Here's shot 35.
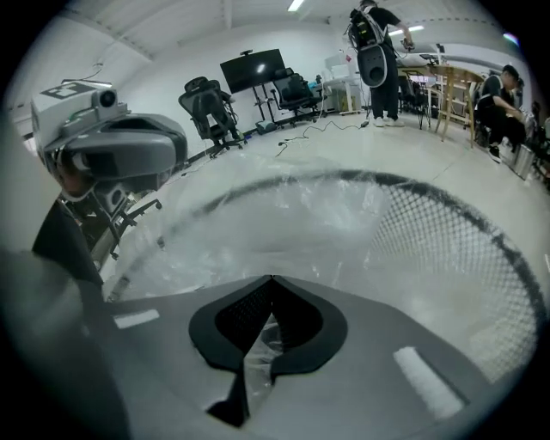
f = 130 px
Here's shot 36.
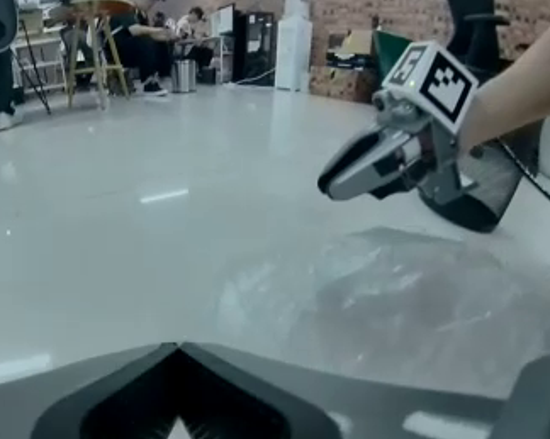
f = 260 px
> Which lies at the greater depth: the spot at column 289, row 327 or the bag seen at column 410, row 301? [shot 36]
The bag seen at column 410, row 301.
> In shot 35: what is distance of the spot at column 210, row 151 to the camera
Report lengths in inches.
112.6 inches.
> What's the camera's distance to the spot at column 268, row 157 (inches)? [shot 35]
39.9 inches.
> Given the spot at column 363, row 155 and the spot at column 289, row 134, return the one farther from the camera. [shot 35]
The spot at column 289, row 134.
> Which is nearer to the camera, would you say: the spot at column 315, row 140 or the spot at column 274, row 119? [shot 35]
The spot at column 315, row 140.
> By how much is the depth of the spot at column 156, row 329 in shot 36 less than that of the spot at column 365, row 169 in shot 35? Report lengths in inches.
12.5 inches.
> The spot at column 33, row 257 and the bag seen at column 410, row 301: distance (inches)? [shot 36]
18.9 inches.
